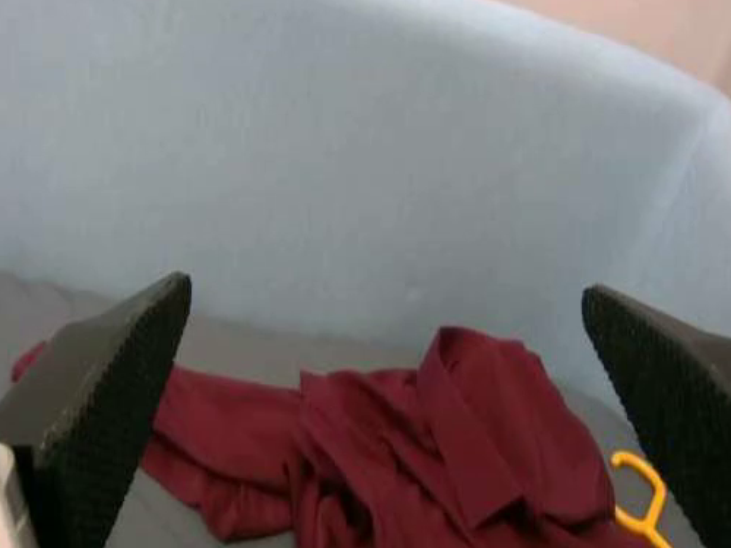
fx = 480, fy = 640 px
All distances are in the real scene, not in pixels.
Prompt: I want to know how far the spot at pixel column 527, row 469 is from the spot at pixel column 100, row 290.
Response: around 0.571m

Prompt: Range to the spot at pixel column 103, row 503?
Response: around 0.081m

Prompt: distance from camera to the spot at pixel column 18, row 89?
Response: around 0.562m

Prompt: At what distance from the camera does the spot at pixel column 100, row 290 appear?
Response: around 0.642m

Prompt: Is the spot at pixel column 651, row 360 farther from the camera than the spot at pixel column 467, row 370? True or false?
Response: false

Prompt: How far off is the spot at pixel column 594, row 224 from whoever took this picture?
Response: around 0.698m

